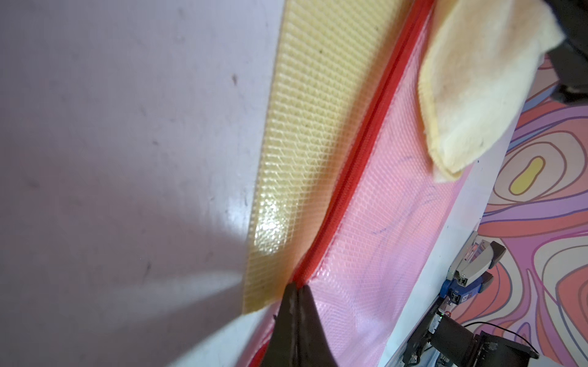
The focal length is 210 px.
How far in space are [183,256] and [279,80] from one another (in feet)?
0.197

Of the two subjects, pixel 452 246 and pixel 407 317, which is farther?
pixel 452 246

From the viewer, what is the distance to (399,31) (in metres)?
0.081

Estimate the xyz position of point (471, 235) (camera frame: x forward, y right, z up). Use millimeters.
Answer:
(473, 410, -118)

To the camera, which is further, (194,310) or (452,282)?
(452,282)

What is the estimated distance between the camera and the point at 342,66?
0.071 m

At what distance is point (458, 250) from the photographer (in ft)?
1.383

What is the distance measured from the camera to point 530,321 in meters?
0.521

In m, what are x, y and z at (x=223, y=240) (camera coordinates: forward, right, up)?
(0.073, -0.025, -0.020)

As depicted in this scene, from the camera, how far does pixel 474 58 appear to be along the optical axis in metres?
0.092

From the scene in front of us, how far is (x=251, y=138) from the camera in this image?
6.4 cm

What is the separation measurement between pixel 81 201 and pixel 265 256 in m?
0.060

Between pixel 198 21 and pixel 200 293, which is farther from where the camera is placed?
pixel 200 293

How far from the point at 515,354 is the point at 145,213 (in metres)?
0.528

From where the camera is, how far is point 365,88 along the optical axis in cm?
8.0

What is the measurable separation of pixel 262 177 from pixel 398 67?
6.9cm

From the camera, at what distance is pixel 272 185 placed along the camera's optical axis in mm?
76

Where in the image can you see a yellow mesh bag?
[305, 127]
